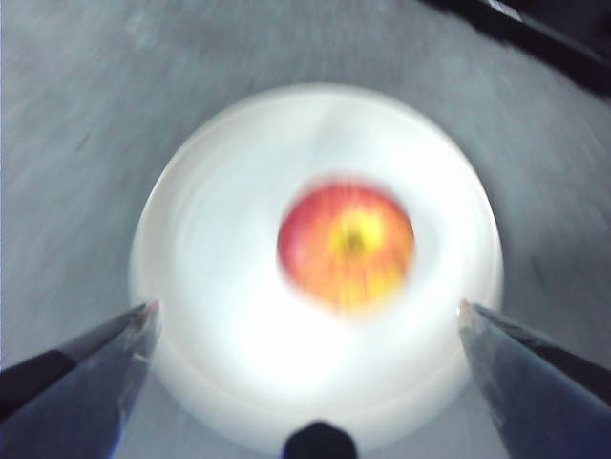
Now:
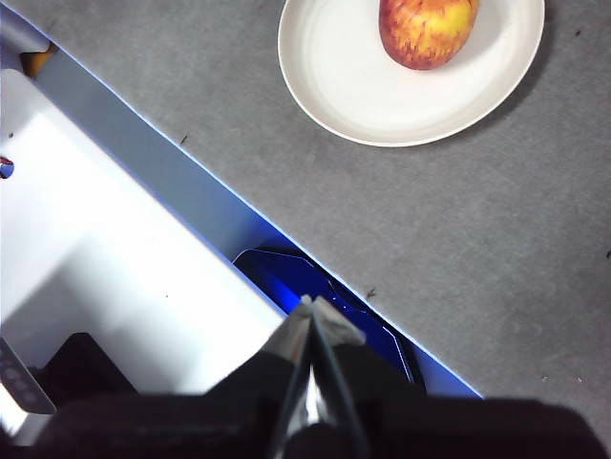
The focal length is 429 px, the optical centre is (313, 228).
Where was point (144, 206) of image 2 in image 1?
out of view
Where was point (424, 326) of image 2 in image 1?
out of view
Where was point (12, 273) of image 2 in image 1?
out of view
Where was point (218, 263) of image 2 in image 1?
out of view
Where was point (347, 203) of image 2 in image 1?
out of view
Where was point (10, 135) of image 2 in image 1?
out of view
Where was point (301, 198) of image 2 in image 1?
out of view
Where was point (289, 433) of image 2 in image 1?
on the gripper
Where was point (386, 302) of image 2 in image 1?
out of view
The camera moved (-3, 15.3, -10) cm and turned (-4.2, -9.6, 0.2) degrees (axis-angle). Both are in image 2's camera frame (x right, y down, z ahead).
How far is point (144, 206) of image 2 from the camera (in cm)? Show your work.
Match in image 1: out of view, so can't triangulate
Estimated depth ≈ 41.5 cm
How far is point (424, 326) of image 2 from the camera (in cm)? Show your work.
Match in image 1: out of view, so can't triangulate
Estimated depth ≈ 31.9 cm
